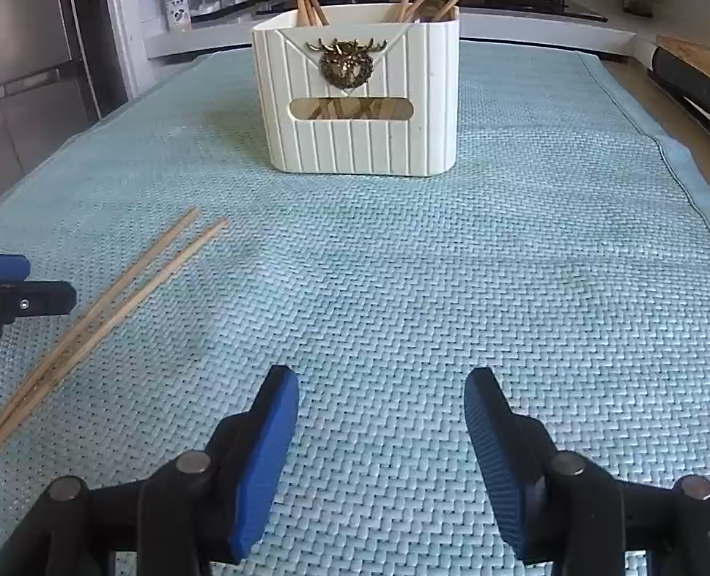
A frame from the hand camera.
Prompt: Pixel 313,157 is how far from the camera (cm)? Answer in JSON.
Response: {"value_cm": 35.5}

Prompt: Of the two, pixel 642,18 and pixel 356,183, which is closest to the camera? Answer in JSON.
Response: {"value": "pixel 356,183"}

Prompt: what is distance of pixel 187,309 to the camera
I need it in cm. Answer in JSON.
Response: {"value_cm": 25.6}

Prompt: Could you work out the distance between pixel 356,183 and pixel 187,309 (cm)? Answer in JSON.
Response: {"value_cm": 16.3}

